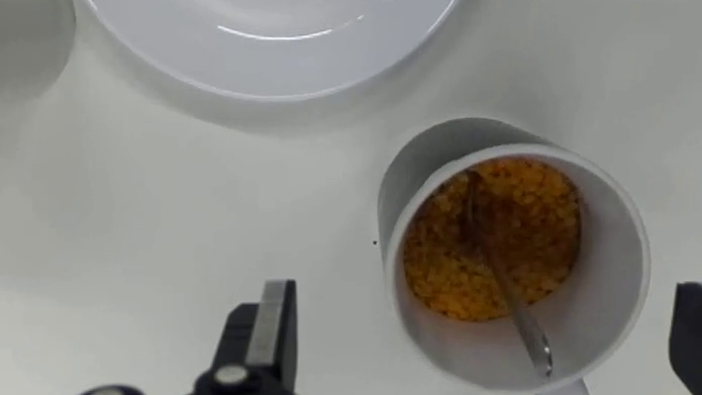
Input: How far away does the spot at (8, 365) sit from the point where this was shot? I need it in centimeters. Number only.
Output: 34.5
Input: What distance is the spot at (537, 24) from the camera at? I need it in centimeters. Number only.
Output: 31.0
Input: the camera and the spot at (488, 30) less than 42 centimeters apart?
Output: Yes.
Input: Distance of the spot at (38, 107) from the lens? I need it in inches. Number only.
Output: 12.5
